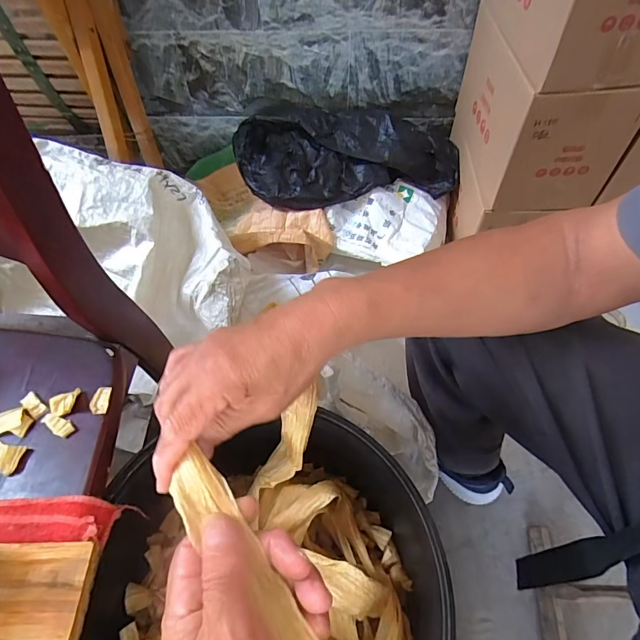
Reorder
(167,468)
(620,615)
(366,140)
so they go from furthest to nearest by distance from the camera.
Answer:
(366,140)
(620,615)
(167,468)

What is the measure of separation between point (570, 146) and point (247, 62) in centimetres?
73.0

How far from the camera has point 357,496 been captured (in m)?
0.55

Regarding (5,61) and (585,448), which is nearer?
(585,448)

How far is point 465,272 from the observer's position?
0.31 meters

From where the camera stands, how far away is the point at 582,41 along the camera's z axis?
567 mm

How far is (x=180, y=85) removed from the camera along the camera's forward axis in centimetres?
97.3

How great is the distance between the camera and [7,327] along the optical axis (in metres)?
0.45

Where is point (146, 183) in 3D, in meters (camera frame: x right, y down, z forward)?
(-0.330, -0.262, 0.767)

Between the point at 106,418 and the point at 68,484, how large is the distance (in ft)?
0.20

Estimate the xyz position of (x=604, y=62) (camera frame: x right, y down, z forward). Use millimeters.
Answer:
(422, -383, 588)

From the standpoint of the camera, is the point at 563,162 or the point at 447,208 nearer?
the point at 563,162

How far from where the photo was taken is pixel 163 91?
98.2cm

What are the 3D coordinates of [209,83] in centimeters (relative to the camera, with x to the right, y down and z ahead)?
(-26.9, -58.0, 97.4)

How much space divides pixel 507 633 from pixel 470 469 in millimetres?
244

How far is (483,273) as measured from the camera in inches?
12.32

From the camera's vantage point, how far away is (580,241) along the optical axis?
1.007 ft

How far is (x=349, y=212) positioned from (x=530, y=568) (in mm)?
791

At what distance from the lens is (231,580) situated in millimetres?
208

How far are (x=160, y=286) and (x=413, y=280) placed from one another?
27.18 inches

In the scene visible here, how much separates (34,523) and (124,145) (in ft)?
2.71

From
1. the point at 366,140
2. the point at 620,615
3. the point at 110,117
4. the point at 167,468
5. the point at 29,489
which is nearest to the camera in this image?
the point at 167,468

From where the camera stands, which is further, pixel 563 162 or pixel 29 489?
pixel 563 162
